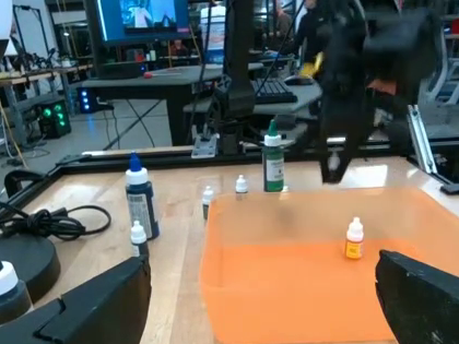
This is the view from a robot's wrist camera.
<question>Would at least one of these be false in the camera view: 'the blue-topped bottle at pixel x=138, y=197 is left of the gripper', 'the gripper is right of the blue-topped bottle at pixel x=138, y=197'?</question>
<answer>no</answer>
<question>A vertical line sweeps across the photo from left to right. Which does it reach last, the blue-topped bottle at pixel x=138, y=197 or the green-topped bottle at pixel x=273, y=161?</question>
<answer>the green-topped bottle</answer>
